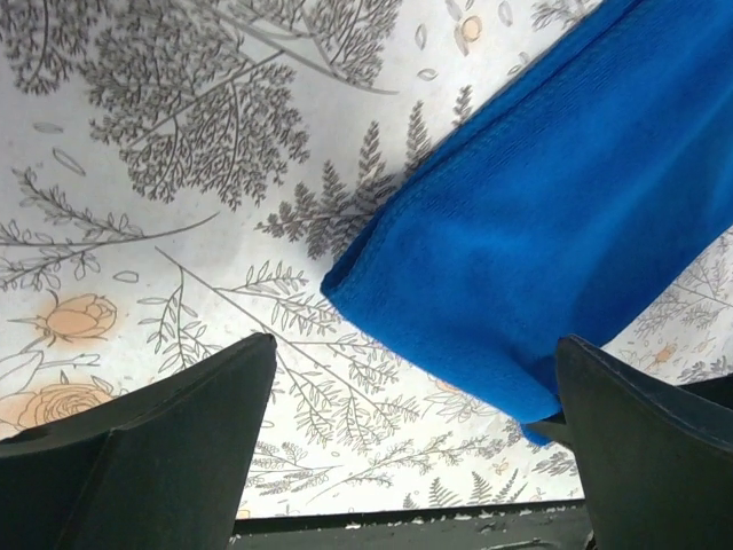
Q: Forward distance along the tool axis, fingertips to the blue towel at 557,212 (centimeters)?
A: 8.0
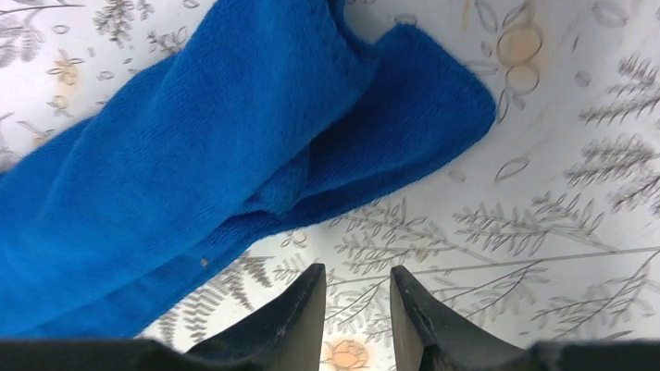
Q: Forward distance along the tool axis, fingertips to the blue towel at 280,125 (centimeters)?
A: 1.9
